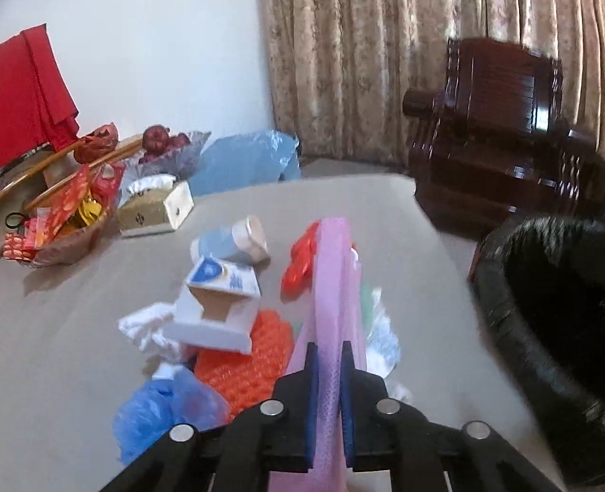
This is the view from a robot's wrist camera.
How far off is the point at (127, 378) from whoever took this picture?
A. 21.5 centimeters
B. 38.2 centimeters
A
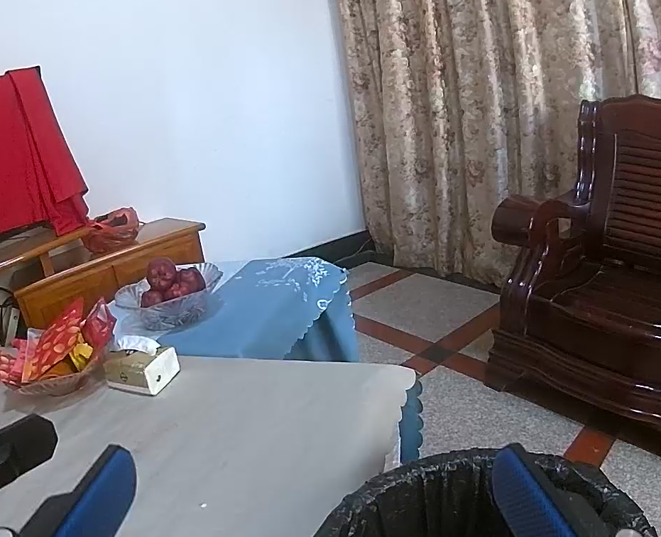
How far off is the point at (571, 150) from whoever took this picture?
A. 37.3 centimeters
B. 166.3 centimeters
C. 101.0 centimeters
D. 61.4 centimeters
B
